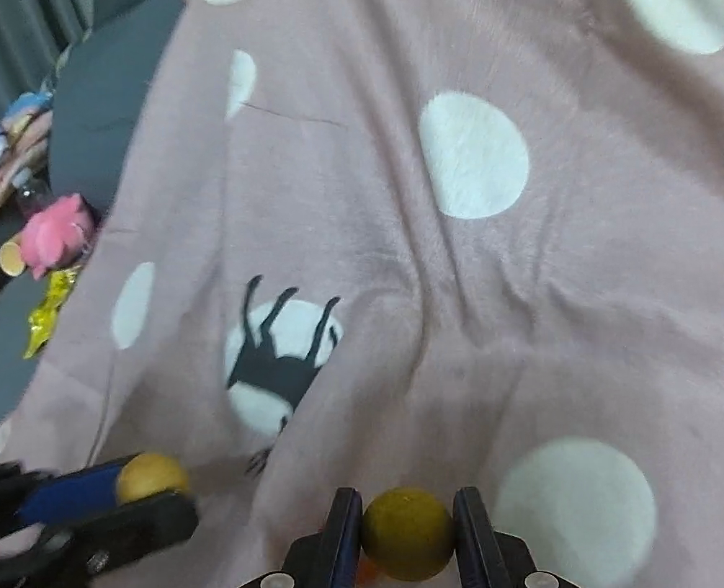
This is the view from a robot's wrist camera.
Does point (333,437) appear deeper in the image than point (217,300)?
Nope
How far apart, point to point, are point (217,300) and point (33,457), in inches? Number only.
8.1
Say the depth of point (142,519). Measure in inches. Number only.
4.2
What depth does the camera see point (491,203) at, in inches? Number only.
8.5
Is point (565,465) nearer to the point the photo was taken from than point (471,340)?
Yep
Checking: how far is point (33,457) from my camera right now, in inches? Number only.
10.2
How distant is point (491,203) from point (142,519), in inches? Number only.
8.0
